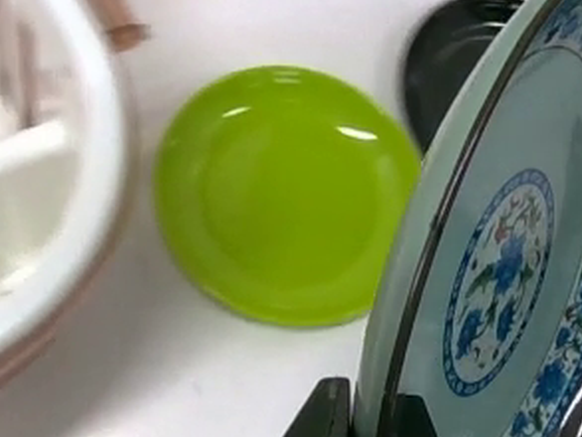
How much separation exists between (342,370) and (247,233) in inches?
3.52

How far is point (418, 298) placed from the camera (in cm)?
10.8

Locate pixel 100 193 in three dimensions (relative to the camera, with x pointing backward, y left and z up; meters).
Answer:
(-0.256, 0.058, 0.007)

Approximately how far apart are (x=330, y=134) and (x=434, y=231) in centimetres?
35.4

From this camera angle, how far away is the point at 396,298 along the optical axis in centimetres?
10.8

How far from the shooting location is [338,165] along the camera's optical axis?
0.452m

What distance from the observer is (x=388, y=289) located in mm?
109

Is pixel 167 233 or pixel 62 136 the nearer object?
pixel 62 136

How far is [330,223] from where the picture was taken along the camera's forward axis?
1.442ft

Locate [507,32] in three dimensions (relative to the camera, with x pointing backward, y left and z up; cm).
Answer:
(-12.1, -3.3, 2.9)

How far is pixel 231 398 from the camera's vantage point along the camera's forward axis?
1.318ft

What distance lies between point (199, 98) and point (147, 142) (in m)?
0.037

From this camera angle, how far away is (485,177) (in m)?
0.151

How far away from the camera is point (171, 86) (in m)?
0.458

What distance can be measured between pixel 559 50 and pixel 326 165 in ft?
0.975

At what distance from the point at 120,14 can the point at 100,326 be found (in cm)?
16.4

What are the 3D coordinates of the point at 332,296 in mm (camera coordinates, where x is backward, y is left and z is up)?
(-420, -23, -42)

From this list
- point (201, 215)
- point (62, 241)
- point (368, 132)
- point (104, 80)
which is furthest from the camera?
point (368, 132)

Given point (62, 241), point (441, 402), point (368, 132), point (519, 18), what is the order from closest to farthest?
point (519, 18)
point (441, 402)
point (62, 241)
point (368, 132)

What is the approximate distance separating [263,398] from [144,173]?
0.135 m

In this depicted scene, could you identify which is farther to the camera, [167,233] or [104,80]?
[167,233]

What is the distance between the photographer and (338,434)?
0.372ft
